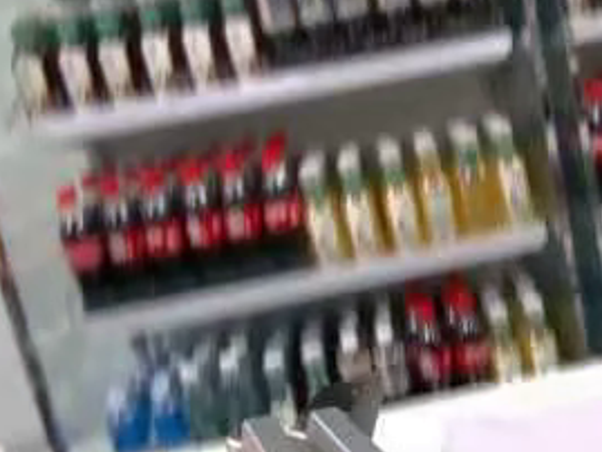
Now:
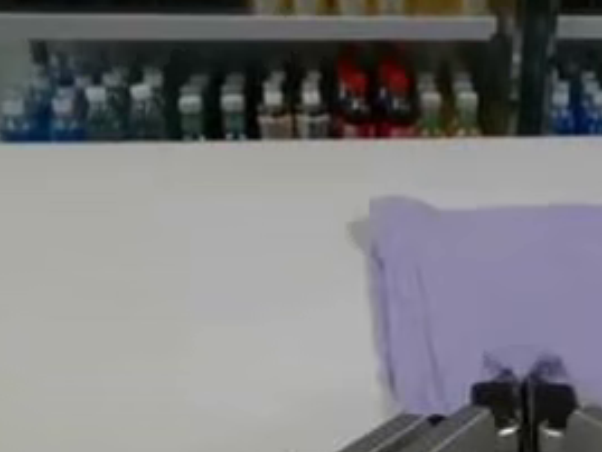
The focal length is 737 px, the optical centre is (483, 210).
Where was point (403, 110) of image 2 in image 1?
[473, 331]
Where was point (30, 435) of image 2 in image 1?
out of view
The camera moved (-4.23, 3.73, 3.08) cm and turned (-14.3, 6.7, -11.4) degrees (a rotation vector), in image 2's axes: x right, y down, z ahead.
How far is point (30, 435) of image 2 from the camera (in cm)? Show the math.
Match in image 1: out of view, so can't triangulate
Depth by eye ≈ 28.2 cm
